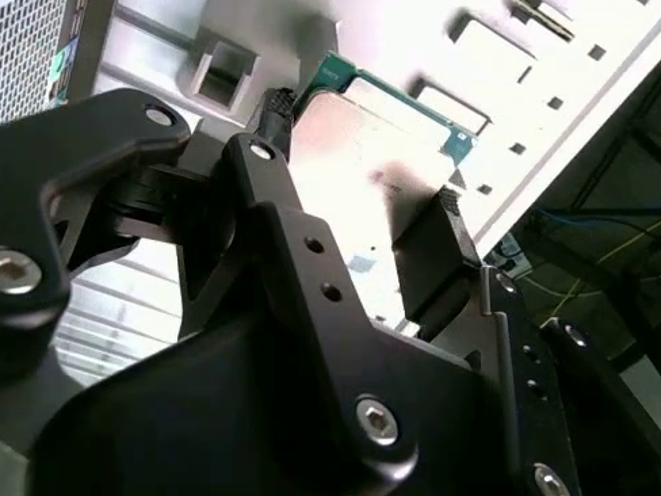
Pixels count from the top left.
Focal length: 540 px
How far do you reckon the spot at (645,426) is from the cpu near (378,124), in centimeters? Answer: 9.0 cm
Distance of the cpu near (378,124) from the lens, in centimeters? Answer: Around 13.8 cm.
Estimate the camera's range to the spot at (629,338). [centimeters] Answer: Roughly 171.9 cm.
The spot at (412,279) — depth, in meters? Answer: 0.151 m from the camera.
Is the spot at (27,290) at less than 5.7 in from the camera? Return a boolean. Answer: True
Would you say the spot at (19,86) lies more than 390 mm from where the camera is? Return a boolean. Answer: False
